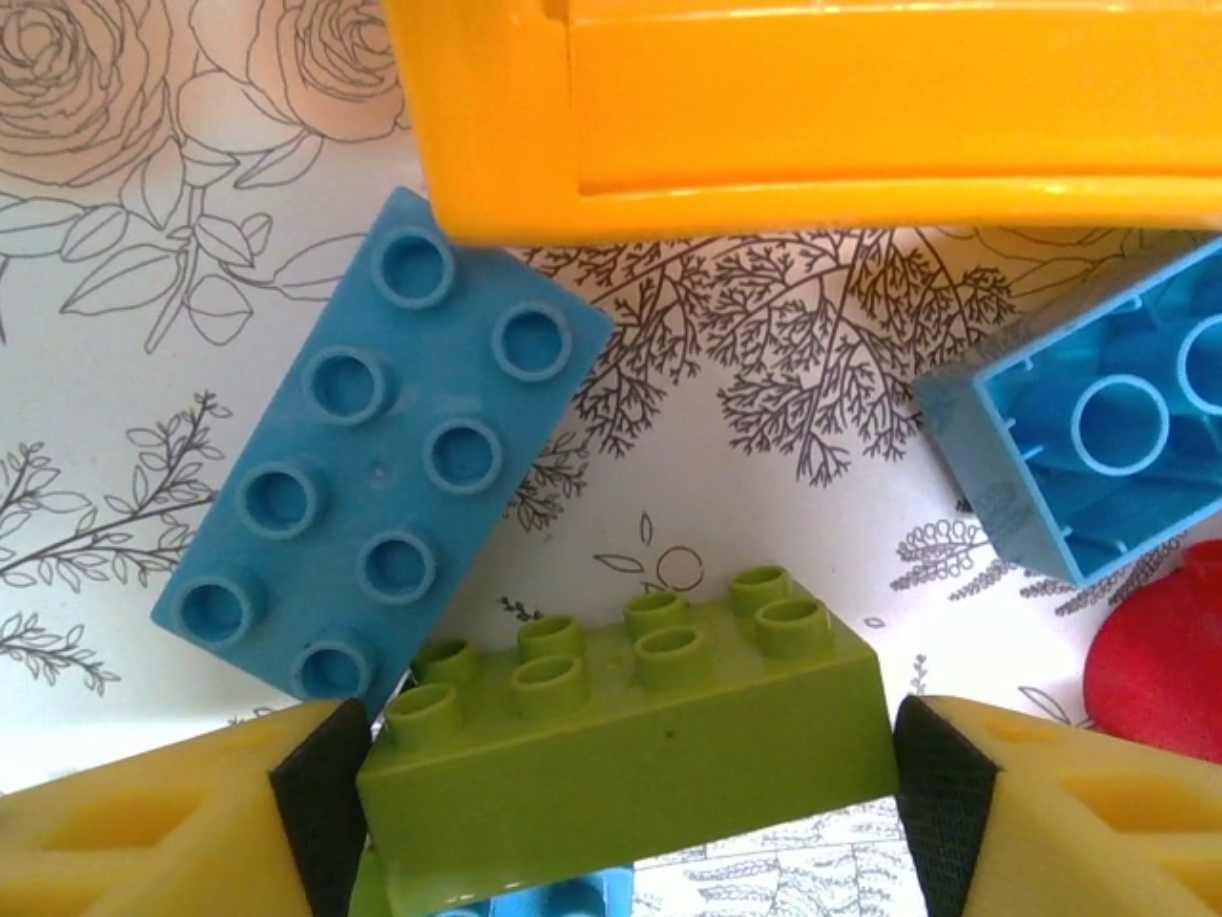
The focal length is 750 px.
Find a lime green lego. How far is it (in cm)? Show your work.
Location: (631, 736)
Edge pixels: (361, 797), (879, 668)
Apparent size = sqrt((879 - 361)^2 + (797 - 668)^2) = 534 px
True size: about 6.2 cm
Distance = focal length * true size / apparent size = 750 * 6.2 / 534 = 8.7 cm
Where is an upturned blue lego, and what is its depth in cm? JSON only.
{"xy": [1108, 430], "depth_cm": 10.1}
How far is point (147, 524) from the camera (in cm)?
11.1
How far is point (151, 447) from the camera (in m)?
0.109
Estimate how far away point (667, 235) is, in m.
0.080
